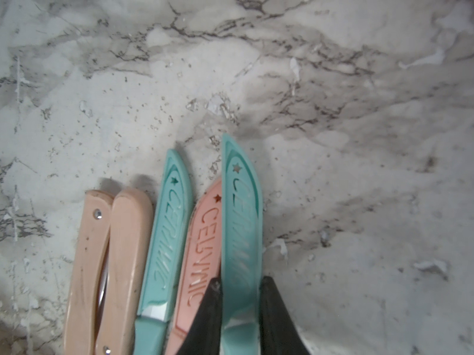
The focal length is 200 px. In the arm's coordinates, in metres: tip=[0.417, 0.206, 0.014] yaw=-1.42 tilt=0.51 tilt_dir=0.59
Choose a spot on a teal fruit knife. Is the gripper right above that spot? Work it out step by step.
Teal fruit knife: pixel (240, 230)
Where the gripper would land: (237, 289)
Gap right in the picture ≈ 0.003 m
Gap up in the picture ≈ 0.029 m
Picture right, in the arm's axes = (cos(yaw), sin(yaw)) = (cos(-1.42), sin(-1.42)) = (0.150, -0.989)
Picture up, in the arm's axes = (-sin(yaw), cos(yaw)) = (0.989, 0.150)
Move = gap right × picture right + gap up × picture up = 0.003 × (0.150, -0.989) + 0.029 × (0.989, 0.150) = (0.029, 0.001) m
Target = tip + move = (0.417, 0.206) + (0.029, 0.001) = (0.446, 0.207) m
Distance to move = √(0.029² + 0.001²) = 0.029 m
Lined up (within 0.02 m)? 0.029 ≥ 0.02, so no
